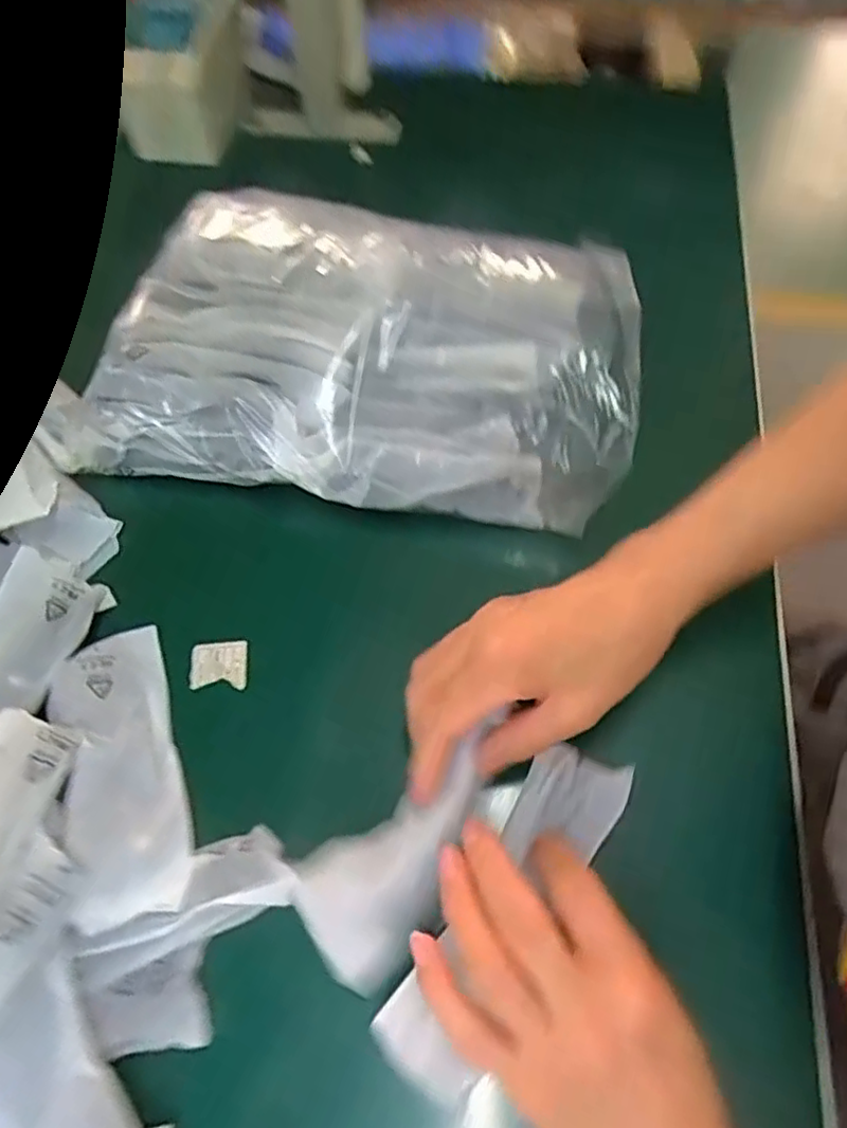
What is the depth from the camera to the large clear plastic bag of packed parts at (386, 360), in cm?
41.3
